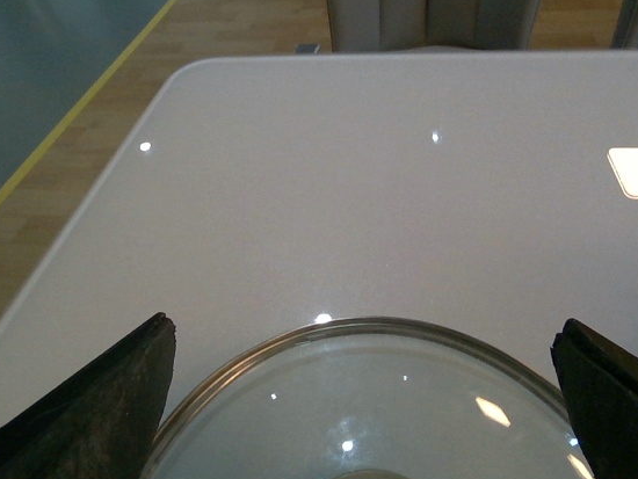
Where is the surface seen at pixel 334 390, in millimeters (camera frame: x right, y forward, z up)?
(8, 237, -77)

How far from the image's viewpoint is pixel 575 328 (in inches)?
3.67

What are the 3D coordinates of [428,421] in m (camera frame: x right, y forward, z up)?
(0.053, 0.224, -0.088)

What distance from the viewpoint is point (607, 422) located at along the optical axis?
0.083 meters

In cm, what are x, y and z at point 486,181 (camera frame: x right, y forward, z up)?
(12.9, 35.4, 4.4)

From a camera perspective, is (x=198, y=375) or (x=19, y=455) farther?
(x=198, y=375)

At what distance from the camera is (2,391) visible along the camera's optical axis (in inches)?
10.46

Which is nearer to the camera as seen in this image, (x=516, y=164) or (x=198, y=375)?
(x=198, y=375)

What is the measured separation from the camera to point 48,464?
0.061 m

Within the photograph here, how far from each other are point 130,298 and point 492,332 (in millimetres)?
227

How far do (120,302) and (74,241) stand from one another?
0.077m

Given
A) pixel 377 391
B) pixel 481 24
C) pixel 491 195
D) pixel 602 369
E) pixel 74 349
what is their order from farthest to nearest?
pixel 481 24 → pixel 491 195 → pixel 74 349 → pixel 377 391 → pixel 602 369

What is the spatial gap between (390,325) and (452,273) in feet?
0.245

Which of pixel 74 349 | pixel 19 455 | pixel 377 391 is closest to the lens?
pixel 19 455

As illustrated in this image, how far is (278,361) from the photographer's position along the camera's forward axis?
246mm

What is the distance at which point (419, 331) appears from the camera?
0.242m

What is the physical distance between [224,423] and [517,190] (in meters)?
0.260

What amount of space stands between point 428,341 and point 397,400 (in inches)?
1.36

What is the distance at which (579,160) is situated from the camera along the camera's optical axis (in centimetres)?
36.1

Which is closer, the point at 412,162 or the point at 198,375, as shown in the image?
the point at 198,375

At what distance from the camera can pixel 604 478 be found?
8.5 cm

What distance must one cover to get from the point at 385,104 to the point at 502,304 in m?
0.234

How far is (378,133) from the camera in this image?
1.337 ft
